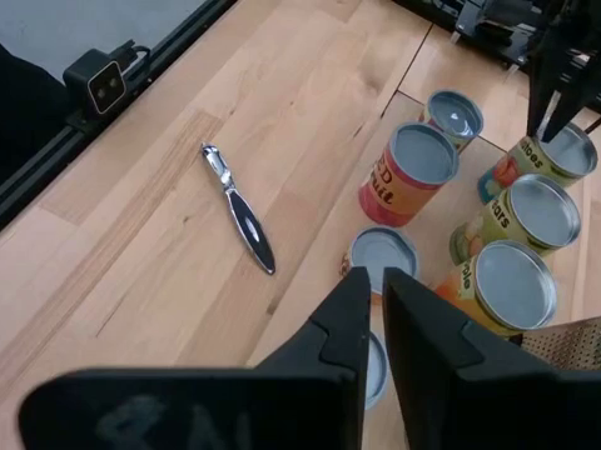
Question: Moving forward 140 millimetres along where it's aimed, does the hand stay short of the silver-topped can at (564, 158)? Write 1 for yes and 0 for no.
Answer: 1

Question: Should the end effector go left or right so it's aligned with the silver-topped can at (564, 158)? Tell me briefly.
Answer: Right for the silver-topped can at (564, 158).

